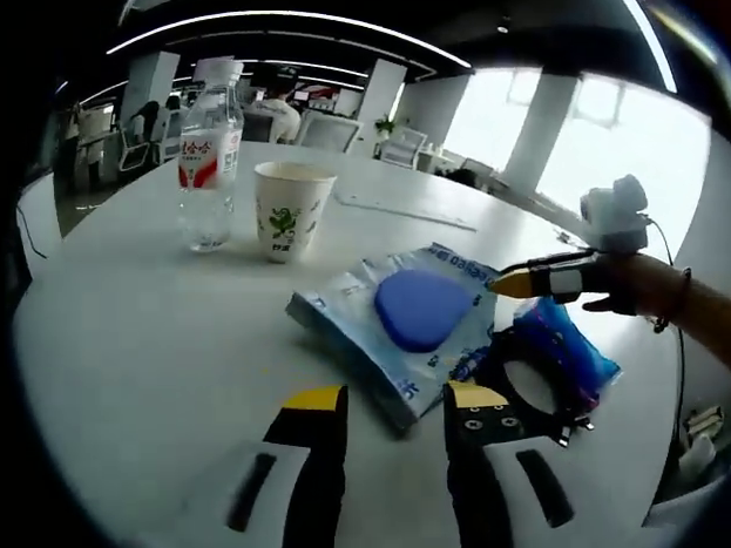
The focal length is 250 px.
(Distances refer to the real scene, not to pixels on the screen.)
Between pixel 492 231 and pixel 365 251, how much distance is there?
0.374 metres

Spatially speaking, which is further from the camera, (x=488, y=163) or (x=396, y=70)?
(x=396, y=70)

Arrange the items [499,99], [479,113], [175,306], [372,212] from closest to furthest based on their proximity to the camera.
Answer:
[175,306] < [372,212] < [499,99] < [479,113]

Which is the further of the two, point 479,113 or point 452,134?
point 452,134

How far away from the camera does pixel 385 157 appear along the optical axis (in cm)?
290.2

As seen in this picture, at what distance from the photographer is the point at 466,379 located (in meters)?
0.156

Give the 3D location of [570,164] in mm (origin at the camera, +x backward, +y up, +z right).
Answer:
(-1760, 1189, 2116)

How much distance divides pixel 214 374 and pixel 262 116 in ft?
7.025

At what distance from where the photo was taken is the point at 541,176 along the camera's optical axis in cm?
212.5

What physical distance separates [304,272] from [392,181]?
501mm

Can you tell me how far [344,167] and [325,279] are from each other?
0.514 metres

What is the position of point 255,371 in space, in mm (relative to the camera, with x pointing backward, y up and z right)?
(-130, -57, -67)

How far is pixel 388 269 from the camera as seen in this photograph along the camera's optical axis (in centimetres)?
23.5

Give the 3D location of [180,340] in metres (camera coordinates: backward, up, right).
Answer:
(-0.126, -0.042, -0.124)

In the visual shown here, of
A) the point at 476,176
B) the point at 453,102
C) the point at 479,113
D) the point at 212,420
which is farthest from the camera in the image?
the point at 453,102

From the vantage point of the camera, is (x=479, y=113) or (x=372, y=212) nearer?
(x=372, y=212)

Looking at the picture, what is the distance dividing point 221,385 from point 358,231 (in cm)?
24.4

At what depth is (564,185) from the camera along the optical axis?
185.9cm

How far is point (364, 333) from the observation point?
0.163 metres

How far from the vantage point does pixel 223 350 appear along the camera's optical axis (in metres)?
0.134

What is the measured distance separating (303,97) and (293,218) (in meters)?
6.184

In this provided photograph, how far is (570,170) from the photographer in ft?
5.810

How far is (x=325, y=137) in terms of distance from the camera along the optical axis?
4.825 ft
